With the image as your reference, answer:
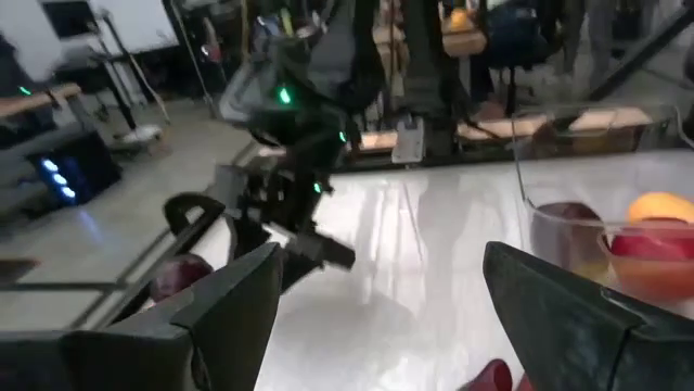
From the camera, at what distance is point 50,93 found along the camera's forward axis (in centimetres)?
287.5

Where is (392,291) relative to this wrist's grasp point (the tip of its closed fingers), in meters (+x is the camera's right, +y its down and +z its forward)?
(0.034, 0.080, 0.267)

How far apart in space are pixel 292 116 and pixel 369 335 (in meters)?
0.215

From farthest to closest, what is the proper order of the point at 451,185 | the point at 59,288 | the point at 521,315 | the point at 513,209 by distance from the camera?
1. the point at 59,288
2. the point at 451,185
3. the point at 513,209
4. the point at 521,315

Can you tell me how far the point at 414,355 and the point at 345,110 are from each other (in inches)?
9.27

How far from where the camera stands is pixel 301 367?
1.042ft

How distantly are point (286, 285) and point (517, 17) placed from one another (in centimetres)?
198.8

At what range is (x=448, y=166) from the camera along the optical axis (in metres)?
0.589

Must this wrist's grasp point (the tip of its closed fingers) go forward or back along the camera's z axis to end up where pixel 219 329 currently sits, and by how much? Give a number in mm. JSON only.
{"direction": "back", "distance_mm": 43}

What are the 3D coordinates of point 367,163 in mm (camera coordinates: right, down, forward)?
(29, -63, 628)

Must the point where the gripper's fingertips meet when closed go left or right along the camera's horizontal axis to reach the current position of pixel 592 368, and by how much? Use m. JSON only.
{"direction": "right", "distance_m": 0.035}

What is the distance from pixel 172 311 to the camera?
0.064m

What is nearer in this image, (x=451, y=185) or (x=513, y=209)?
(x=513, y=209)

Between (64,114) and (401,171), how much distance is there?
364.3 cm

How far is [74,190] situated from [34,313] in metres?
1.445

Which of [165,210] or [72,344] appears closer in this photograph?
[72,344]

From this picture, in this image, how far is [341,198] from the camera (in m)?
0.565

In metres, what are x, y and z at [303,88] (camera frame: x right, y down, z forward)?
(-0.042, -0.097, 0.308)

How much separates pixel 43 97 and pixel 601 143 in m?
3.768

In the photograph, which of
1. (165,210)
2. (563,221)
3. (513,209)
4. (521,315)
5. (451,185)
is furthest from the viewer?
(165,210)

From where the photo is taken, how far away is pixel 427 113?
554mm

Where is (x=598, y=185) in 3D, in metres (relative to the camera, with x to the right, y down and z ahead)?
(0.333, -0.018, 0.467)

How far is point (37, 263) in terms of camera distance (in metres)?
2.248

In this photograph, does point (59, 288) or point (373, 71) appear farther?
point (59, 288)

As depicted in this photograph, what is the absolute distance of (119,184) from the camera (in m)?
3.164

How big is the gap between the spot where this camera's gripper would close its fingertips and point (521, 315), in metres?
0.041

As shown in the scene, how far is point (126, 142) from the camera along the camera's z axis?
12.157 ft
